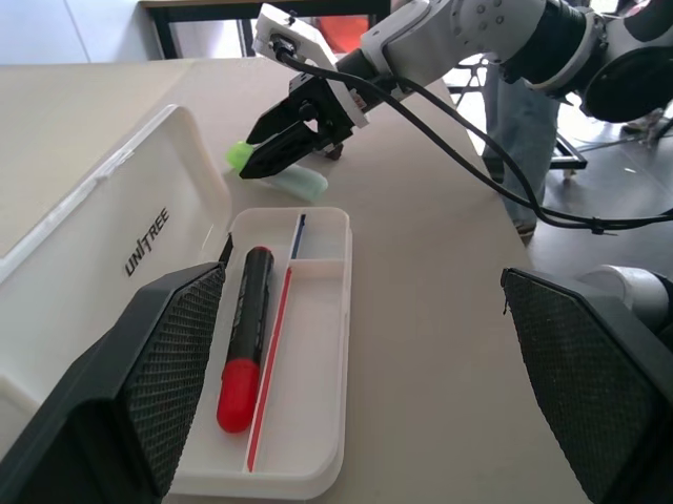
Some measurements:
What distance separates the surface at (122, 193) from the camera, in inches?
7.7in
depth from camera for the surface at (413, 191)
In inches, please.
13.2in
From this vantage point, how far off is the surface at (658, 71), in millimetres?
274mm
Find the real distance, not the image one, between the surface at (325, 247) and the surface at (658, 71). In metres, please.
0.253m
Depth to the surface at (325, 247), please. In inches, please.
11.0in
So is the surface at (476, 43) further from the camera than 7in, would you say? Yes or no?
yes
